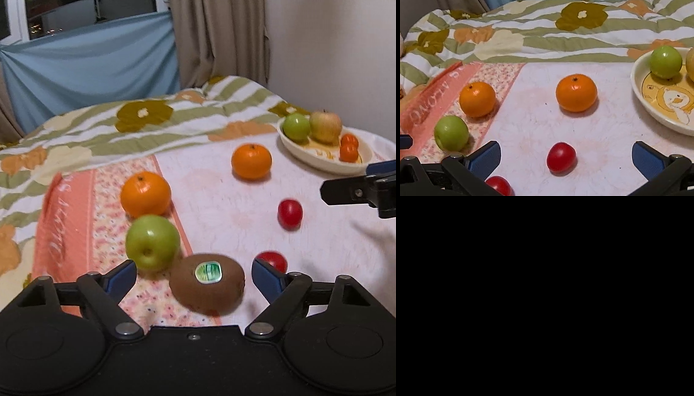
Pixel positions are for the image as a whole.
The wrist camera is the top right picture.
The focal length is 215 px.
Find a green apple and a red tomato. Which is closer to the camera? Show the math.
Green apple: at (666, 61), depth ≈ 30.4 cm
Red tomato: at (561, 157), depth ≈ 22.9 cm
Compare the depths: 22.9 < 30.4
Closer: red tomato
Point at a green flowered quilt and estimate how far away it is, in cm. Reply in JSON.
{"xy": [561, 37], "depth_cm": 86.9}
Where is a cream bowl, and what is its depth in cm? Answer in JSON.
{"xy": [653, 108], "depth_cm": 24.5}
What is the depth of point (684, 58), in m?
0.342
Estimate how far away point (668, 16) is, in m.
0.993
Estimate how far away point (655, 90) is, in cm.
31.1
